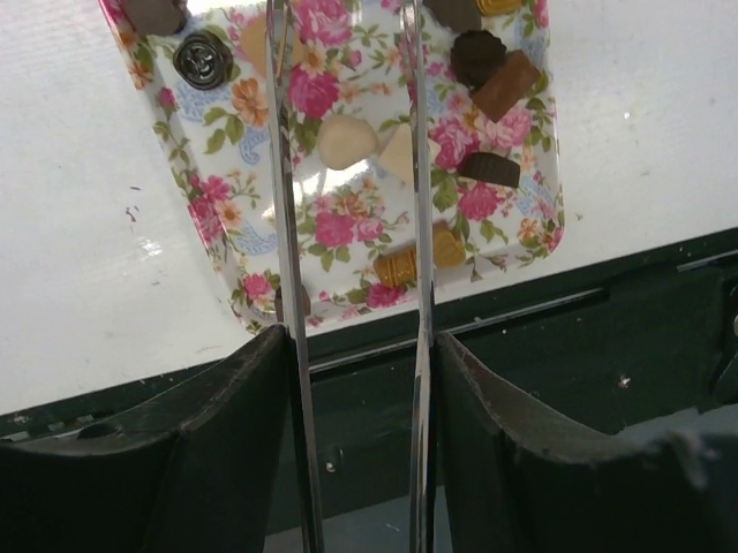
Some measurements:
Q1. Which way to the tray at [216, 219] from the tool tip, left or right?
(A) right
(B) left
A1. (B) left

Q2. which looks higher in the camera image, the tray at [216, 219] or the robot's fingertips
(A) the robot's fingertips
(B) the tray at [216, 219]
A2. (B) the tray at [216, 219]

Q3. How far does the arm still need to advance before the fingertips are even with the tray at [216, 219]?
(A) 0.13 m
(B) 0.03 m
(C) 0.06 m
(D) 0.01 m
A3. (A) 0.13 m

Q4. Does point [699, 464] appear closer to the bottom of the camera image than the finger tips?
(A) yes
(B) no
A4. (A) yes

